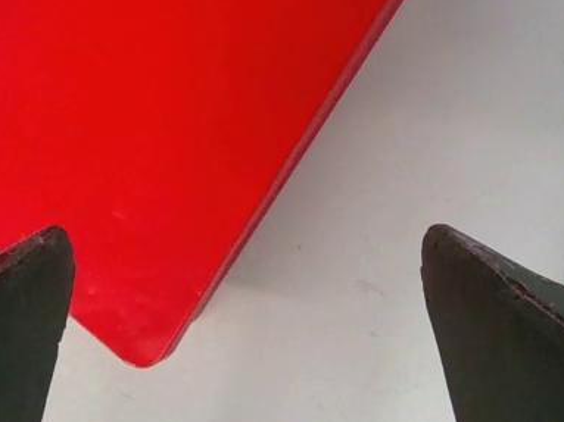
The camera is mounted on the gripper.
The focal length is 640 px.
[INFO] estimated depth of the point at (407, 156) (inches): 12
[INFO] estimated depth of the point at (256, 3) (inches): 9
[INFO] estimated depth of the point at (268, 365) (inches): 12
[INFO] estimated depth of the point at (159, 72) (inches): 10
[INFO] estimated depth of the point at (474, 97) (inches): 11
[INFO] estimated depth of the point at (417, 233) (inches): 12
